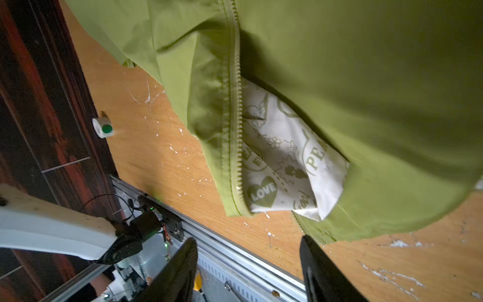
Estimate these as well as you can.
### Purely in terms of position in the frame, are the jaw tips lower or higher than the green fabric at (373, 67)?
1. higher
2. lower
2

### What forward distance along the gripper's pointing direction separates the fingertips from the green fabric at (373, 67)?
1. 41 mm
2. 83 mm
2

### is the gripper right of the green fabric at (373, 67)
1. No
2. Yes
1

